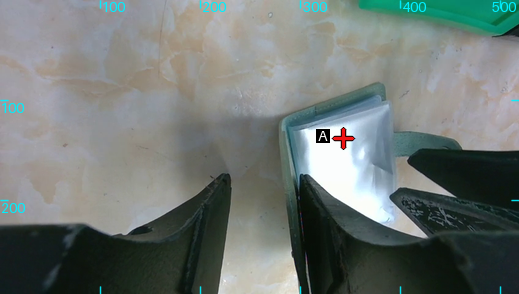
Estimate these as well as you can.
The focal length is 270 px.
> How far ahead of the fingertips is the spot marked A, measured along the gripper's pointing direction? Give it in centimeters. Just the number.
3.2
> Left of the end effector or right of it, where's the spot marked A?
right
